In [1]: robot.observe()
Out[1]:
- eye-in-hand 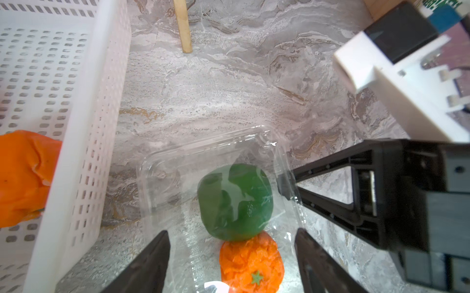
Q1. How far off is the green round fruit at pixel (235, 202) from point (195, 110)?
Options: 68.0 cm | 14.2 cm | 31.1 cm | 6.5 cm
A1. 14.2 cm

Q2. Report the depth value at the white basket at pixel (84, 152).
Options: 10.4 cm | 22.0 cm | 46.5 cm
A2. 10.4 cm

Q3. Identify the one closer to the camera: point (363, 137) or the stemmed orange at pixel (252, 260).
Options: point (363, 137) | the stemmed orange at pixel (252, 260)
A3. the stemmed orange at pixel (252, 260)

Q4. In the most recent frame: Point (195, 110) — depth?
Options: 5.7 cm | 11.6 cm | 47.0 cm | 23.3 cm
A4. 23.3 cm

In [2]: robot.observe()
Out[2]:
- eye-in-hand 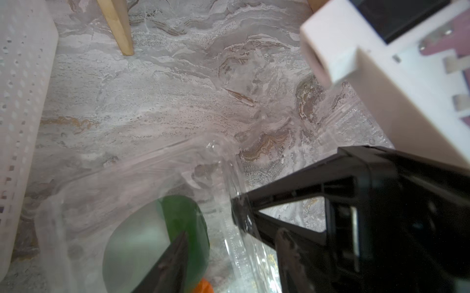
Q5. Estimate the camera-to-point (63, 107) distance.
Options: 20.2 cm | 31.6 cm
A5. 20.2 cm

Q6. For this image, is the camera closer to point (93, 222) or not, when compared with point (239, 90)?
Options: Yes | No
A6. Yes

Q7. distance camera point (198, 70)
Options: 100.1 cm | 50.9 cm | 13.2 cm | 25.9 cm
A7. 25.9 cm

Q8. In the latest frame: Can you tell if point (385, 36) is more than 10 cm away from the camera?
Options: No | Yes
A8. No

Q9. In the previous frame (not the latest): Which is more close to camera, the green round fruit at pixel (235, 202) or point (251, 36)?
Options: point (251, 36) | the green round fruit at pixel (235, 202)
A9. the green round fruit at pixel (235, 202)

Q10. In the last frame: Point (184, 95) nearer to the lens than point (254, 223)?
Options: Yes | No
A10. No

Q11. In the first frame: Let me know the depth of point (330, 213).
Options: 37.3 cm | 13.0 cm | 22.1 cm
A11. 13.0 cm

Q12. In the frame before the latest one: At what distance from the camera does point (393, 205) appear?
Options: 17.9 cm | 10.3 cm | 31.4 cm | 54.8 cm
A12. 10.3 cm

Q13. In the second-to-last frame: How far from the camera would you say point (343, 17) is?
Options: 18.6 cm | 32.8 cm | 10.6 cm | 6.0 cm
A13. 32.8 cm

